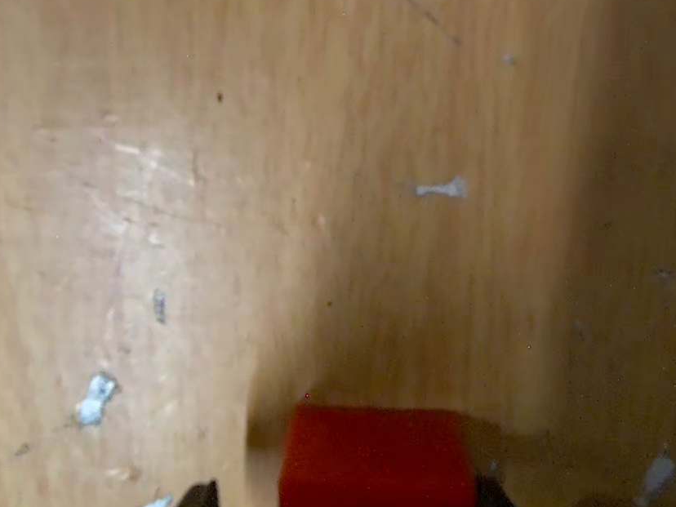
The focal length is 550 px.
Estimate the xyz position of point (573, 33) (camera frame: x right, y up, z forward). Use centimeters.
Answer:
(3.8, 3.4, 8.7)

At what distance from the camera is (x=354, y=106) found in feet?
0.302

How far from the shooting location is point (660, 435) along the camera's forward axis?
0.108 meters

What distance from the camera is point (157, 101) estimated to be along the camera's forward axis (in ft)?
0.306

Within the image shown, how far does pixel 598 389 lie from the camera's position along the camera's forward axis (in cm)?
10.6

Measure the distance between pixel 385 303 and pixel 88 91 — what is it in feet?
0.208

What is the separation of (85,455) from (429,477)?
7.0cm

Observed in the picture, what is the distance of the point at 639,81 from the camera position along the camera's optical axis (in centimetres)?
8.9

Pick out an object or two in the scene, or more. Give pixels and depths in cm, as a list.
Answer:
- red lego brick (374, 502): 9.3 cm

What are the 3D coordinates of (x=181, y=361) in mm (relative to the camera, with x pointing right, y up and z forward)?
(-30, -19, 108)

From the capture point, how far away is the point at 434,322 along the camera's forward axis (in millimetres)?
103

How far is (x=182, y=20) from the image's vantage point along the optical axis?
0.089 m

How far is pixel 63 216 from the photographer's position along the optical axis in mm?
100

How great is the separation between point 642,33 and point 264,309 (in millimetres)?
78
